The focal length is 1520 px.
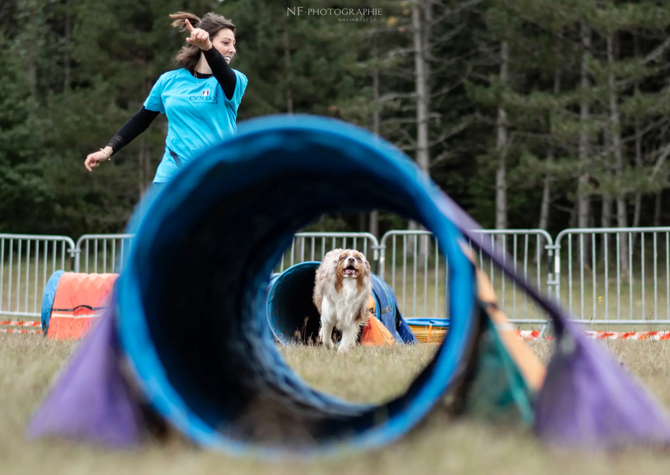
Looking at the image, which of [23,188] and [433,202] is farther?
[23,188]

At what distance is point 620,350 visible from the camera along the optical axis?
10789 mm

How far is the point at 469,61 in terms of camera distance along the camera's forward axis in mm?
54906

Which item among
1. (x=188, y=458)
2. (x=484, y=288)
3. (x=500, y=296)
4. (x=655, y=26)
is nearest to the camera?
(x=188, y=458)

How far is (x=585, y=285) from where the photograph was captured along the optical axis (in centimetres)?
2911

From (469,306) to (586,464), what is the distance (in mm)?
646

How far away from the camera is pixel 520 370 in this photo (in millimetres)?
5309

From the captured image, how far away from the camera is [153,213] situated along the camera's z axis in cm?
520

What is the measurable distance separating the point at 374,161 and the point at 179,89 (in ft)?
16.5

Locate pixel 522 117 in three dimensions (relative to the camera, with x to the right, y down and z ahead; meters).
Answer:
(5.50, -3.51, 44.37)

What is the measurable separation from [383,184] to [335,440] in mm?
1111

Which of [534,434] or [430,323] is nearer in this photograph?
[534,434]

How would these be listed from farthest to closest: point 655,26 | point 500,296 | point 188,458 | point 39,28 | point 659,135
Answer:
point 39,28 → point 659,135 → point 655,26 → point 500,296 → point 188,458

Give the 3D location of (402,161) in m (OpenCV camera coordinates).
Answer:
(0.22, -0.24, 4.86)

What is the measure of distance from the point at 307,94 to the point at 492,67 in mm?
11236

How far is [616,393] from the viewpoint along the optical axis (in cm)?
485

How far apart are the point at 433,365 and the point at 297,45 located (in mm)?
44244

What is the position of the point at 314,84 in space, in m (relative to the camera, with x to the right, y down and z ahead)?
(-0.68, -5.18, 51.31)

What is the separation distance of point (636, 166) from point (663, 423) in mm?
35928

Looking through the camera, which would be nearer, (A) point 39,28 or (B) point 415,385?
(B) point 415,385

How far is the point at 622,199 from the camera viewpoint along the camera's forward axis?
141 feet

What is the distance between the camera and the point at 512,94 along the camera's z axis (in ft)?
140

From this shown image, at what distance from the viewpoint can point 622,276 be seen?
2608cm
